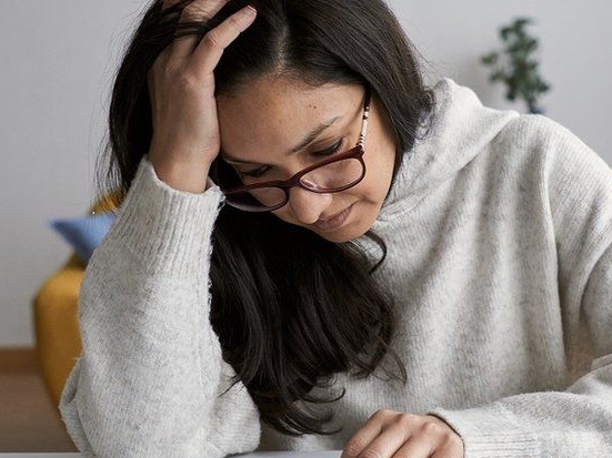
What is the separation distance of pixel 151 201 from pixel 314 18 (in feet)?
0.83

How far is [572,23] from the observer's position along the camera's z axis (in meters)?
4.40

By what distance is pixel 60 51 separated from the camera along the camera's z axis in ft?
15.2

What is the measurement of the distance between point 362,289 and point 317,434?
0.60 ft

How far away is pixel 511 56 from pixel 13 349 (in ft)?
7.77

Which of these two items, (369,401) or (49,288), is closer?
(369,401)

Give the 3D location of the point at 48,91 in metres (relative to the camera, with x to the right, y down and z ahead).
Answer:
(-1.04, -0.56, 4.65)

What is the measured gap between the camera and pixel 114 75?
1.33 m

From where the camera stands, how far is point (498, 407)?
1.14m

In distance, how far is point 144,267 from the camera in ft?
3.85

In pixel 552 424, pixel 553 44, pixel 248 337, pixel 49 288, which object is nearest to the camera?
pixel 552 424

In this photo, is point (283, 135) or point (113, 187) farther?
point (113, 187)

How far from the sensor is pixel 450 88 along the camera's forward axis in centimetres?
140

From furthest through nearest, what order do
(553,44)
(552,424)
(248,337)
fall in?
(553,44)
(248,337)
(552,424)

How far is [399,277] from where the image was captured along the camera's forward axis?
1.43 m

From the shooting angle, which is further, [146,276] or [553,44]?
[553,44]

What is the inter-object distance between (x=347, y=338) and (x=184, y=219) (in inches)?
11.5

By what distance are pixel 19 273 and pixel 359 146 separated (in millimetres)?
3780

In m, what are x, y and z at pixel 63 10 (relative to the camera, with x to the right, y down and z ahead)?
(-0.97, -0.88, 4.62)

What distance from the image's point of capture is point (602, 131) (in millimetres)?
4430

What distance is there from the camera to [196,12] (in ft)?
3.80

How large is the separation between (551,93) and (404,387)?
324 centimetres

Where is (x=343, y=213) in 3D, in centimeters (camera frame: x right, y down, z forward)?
(4, -2, 124)
